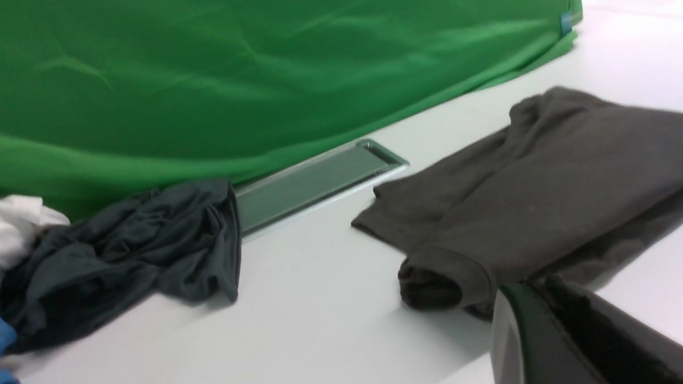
distance camera pixel (141, 45)
565 millimetres.
For pixel (373, 182) and pixel (667, 129), which is farther from the camera?
Pixel (373, 182).
Pixel (389, 175) closer than 260 millimetres to the lens? True or false?
False.
